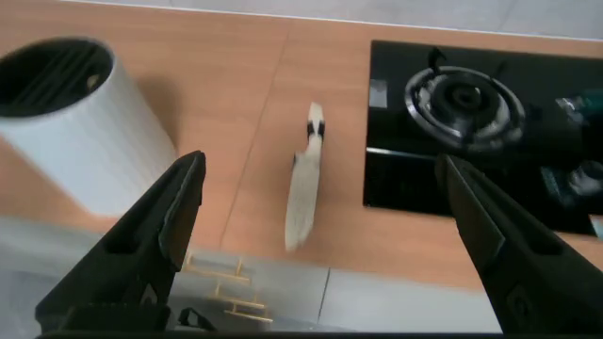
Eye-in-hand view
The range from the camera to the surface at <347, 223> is 43.5 cm.
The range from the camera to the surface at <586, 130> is 51.9 cm.
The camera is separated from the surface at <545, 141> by 51.3 cm.
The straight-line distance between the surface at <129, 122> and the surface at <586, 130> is 70.7 cm.
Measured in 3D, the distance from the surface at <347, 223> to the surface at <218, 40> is 47.1 cm.
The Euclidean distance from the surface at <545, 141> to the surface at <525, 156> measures 5.4 cm.
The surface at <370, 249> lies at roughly 41.7 cm from the camera.
